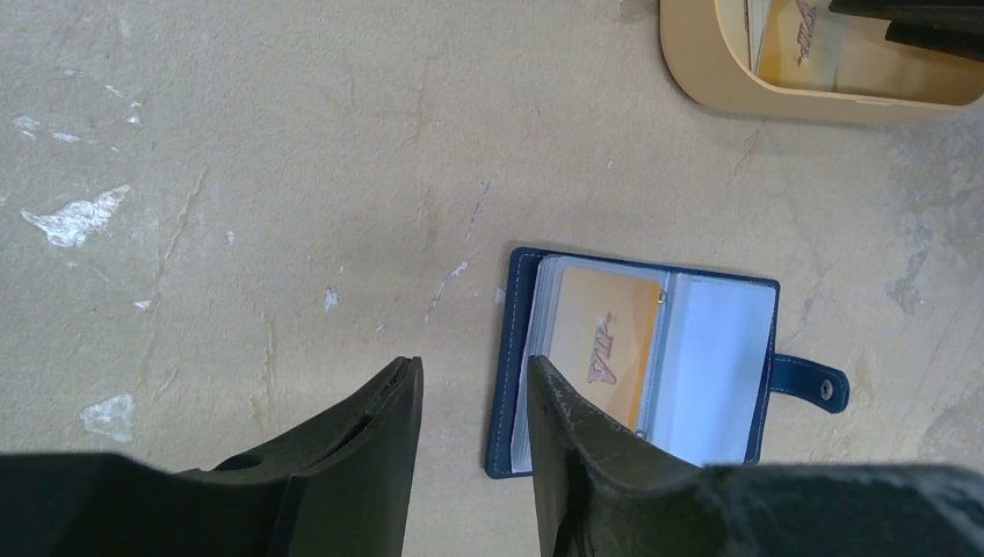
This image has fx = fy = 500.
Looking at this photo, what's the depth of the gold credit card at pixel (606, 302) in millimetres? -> 225 mm
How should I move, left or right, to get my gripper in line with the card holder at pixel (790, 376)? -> right
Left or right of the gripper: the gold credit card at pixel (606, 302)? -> right
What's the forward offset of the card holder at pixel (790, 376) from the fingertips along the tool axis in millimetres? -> 62 mm
